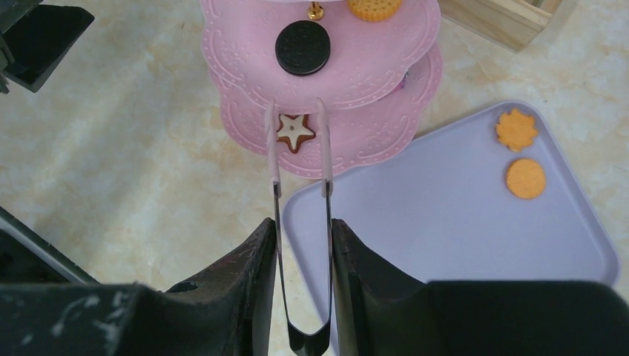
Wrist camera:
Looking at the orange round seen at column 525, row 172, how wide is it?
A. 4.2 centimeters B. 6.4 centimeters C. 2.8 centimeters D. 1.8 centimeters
A
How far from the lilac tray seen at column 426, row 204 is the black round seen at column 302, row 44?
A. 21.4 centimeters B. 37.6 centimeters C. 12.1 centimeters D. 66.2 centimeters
A
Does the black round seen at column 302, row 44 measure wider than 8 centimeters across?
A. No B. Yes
A
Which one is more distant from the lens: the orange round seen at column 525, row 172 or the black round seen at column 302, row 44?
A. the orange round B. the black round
A
